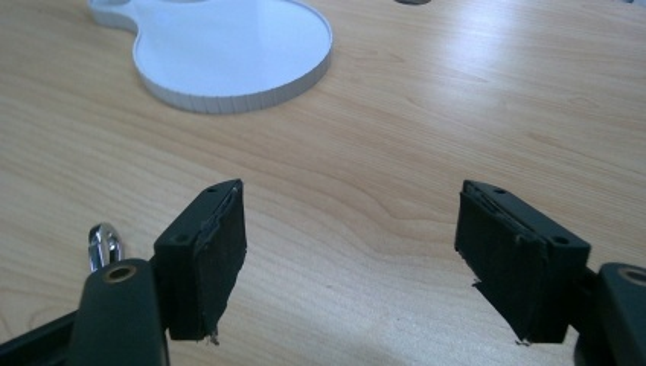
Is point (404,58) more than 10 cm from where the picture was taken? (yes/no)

Yes.

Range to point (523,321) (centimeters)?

The depth is 7 cm.

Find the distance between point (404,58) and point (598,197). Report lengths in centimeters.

Roughly 18 cm in a straight line.

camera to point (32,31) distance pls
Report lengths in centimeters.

The depth is 32 cm.

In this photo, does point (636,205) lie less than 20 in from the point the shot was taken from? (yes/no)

Yes.

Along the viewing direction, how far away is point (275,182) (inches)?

That's 8 in.

